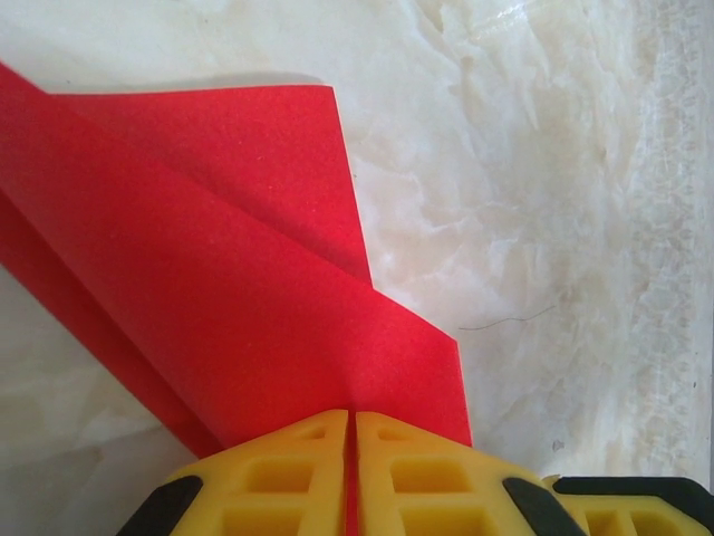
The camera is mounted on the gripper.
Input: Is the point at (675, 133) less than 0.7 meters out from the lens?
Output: Yes.
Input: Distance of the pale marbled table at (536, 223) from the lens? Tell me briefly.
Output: Depth: 0.183 meters.
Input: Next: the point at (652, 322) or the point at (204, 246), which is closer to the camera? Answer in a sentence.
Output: The nearer one is the point at (204, 246).
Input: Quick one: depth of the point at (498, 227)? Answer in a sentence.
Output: The camera is 0.161 meters from the point at (498, 227).
